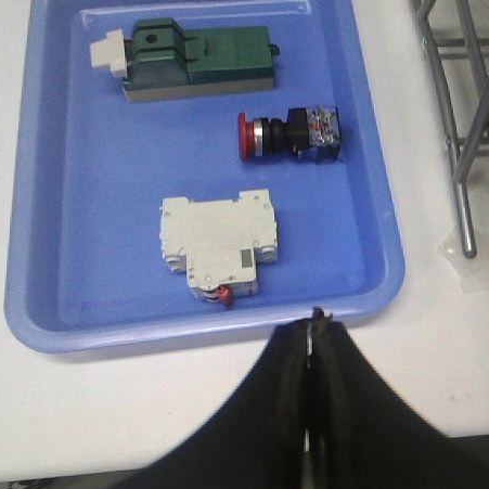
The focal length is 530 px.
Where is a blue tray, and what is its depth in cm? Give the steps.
Pixel: (91, 284)
Opposite edges: (15, 176), (385, 176)
Apparent size = 385 - 15 = 370 px
Real size ~ 25.9 cm
Distance from the camera = focal length * real size / apparent size = 530 * 25.9 / 370 = 37.1 cm
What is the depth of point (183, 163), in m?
0.414
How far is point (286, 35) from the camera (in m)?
0.465
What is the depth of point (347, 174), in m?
0.415
